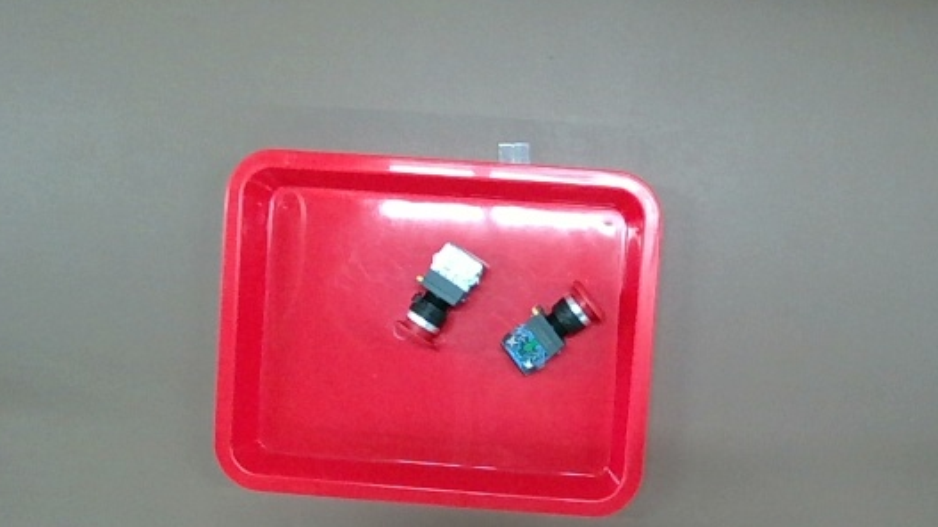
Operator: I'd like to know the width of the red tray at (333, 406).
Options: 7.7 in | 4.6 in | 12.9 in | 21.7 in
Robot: 12.9 in
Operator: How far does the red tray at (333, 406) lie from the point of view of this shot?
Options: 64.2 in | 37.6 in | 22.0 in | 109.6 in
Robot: 22.0 in
